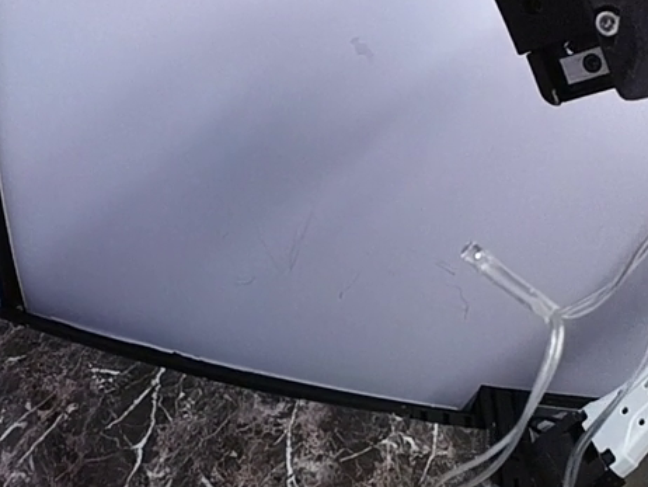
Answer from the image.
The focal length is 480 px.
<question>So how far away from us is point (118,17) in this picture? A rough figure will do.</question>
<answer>Roughly 18 in from the viewpoint.</answer>
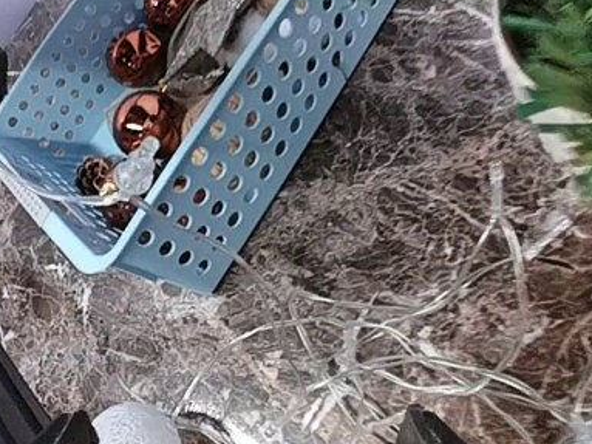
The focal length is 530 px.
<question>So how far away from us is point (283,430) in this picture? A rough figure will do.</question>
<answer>Roughly 10 in from the viewpoint.</answer>
